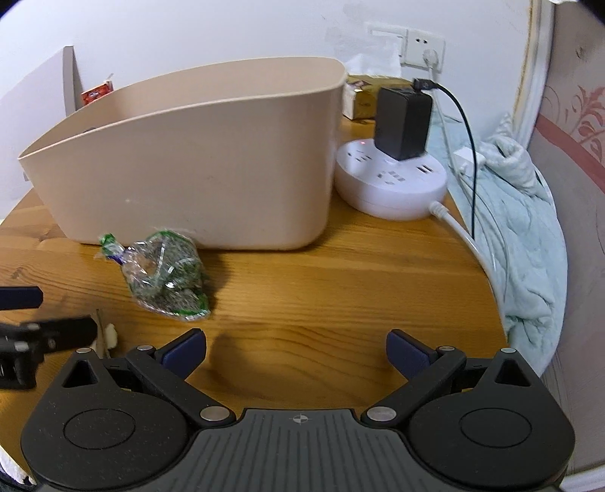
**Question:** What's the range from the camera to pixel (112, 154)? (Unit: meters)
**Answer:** approx. 0.134 m

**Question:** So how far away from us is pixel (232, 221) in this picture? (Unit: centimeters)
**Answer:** approx. 18.3 cm

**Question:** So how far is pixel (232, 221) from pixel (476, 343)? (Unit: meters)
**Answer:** approx. 0.184 m

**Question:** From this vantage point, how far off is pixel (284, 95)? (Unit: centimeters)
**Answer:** approx. 11.6 cm

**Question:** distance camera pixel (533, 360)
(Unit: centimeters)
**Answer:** approx. 32.9 cm

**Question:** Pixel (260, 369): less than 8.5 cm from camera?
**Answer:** no

